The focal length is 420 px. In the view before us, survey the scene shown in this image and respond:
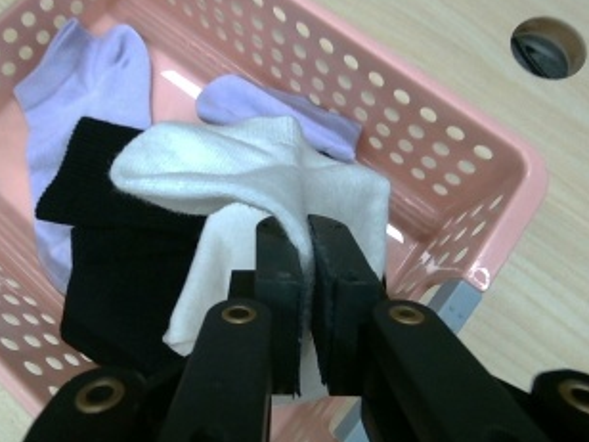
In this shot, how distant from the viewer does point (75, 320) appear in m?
0.198

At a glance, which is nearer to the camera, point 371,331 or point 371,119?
point 371,331

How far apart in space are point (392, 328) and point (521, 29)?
31.5 centimetres

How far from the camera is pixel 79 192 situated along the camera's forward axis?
9.10 inches

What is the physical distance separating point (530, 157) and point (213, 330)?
0.165 m

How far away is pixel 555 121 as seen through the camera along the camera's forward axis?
0.922ft

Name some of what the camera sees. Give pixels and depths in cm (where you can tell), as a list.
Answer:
- black sock (123, 272): 20.8 cm
- white sock (259, 171)

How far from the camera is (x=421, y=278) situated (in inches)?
8.11

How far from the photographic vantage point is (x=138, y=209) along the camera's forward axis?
22.0 centimetres

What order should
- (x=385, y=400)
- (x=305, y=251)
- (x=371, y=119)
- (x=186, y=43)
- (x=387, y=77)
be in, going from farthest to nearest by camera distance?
1. (x=186, y=43)
2. (x=371, y=119)
3. (x=387, y=77)
4. (x=305, y=251)
5. (x=385, y=400)

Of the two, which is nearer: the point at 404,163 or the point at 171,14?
the point at 404,163

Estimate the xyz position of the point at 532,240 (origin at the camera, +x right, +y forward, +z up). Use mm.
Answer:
(142, 260, -12)

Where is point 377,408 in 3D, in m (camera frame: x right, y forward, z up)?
(0.014, 0.073, -0.032)

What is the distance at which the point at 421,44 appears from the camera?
0.291 m

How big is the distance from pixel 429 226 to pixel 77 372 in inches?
8.06

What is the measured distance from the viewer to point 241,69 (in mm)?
272

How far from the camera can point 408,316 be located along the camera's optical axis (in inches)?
2.93

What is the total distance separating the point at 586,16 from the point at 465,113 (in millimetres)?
196
